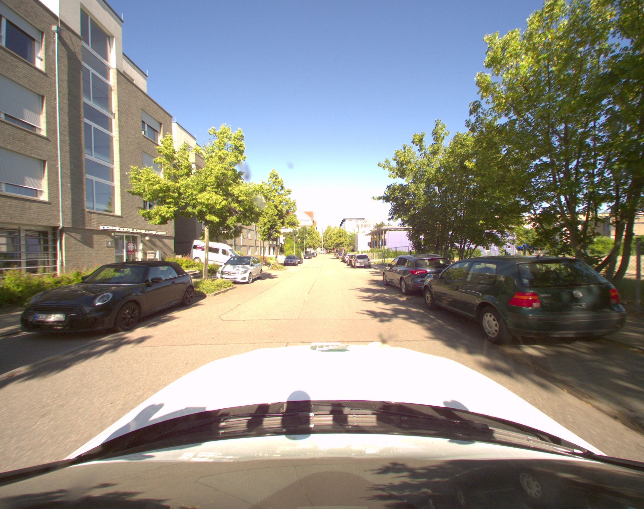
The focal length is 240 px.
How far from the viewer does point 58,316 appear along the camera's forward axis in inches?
181

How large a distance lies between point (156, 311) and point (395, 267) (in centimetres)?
831

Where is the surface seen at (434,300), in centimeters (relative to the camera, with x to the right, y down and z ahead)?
(284, 124, 633)

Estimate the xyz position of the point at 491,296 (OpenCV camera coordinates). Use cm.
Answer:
(279, 73, 409)

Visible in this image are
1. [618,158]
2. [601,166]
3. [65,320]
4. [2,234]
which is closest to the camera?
[65,320]

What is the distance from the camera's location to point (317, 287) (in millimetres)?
11147

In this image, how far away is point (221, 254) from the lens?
23.5 meters

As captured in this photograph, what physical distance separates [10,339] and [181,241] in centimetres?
2448

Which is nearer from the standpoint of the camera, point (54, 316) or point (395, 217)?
point (54, 316)

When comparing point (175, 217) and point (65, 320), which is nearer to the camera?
point (65, 320)

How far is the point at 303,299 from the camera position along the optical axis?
8334 mm

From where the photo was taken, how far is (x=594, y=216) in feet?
24.0

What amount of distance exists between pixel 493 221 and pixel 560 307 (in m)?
10.1

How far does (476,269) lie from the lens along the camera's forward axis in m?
4.65

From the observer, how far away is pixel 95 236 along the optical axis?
1316cm

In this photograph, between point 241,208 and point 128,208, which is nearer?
point 241,208

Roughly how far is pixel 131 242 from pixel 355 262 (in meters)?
18.4

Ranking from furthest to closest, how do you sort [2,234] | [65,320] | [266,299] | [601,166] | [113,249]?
[113,249] > [2,234] > [266,299] > [601,166] > [65,320]

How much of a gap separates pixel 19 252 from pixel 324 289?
13008mm

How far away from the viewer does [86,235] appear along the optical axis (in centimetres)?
1260

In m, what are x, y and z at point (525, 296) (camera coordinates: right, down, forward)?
(2.99, 0.65, 3.63)

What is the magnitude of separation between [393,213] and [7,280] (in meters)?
18.3

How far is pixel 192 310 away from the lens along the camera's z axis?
23.3 feet
